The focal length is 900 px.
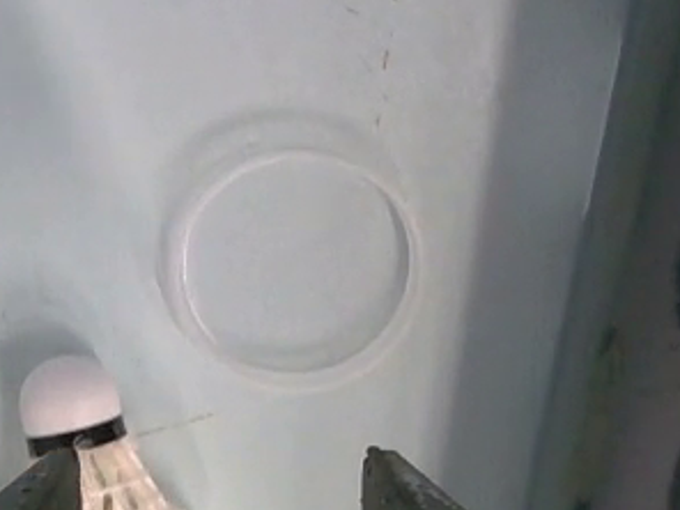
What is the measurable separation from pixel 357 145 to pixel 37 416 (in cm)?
10.7

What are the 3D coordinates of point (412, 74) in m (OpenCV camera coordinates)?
(0.017, -0.043, 0.230)

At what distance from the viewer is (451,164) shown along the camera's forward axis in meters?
0.238

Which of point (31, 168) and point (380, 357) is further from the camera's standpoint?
point (380, 357)

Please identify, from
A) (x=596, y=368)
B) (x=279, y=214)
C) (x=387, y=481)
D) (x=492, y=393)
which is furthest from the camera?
(x=492, y=393)

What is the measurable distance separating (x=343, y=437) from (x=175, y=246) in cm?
7.4

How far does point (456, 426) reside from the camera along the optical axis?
26.0 cm

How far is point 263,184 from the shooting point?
0.233 metres

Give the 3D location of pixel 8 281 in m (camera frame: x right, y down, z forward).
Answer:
(-0.088, 0.007, 0.231)

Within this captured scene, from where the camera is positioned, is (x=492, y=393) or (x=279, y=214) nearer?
(x=279, y=214)

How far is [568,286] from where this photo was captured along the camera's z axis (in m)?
0.251

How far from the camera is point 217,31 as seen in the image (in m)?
0.221

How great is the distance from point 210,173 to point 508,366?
99mm

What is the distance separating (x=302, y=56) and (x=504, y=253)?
74mm

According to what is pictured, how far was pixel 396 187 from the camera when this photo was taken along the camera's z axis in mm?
238

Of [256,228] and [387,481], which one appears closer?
[387,481]

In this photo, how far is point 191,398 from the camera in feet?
0.814

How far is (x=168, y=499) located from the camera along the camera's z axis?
25.7 centimetres

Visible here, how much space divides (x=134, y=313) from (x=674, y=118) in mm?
137

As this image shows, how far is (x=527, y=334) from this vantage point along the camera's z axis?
0.834ft

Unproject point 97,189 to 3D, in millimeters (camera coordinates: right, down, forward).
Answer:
(-62, -17, 228)

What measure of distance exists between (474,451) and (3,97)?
0.162 m

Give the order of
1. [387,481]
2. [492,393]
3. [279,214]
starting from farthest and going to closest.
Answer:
[492,393]
[279,214]
[387,481]
